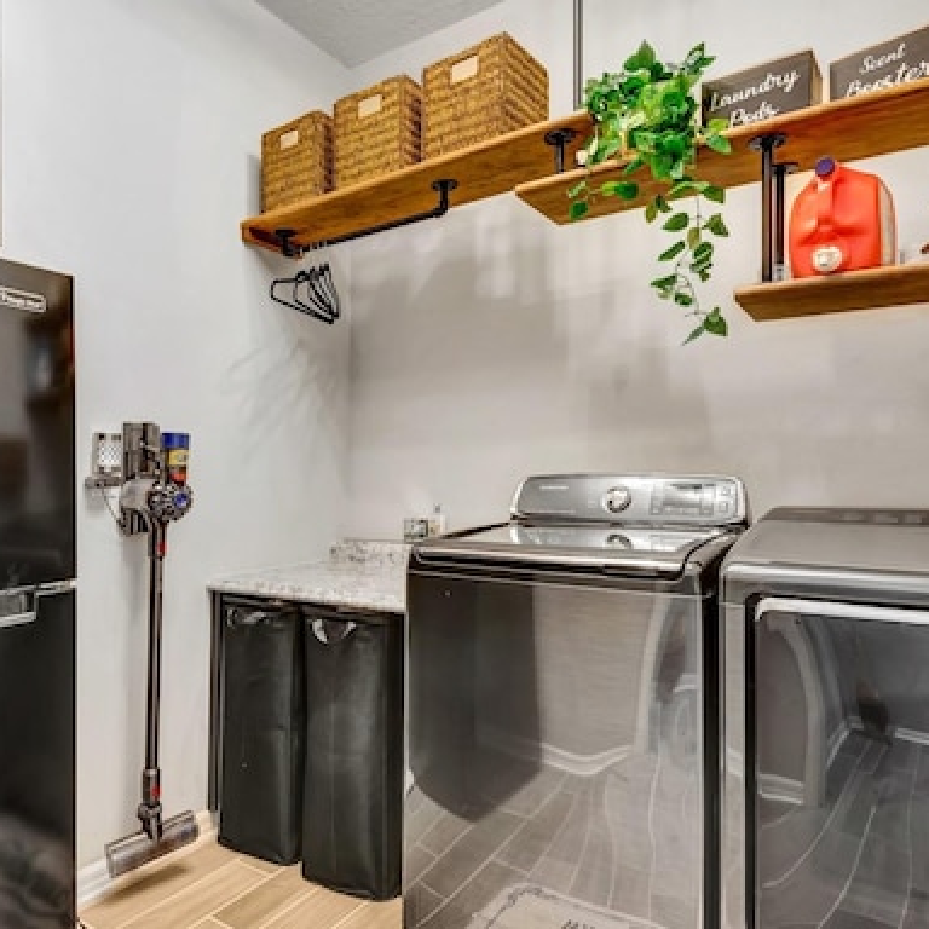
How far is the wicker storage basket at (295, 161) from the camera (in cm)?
250.6
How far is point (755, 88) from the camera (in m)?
1.82
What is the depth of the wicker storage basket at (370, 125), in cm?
233.2
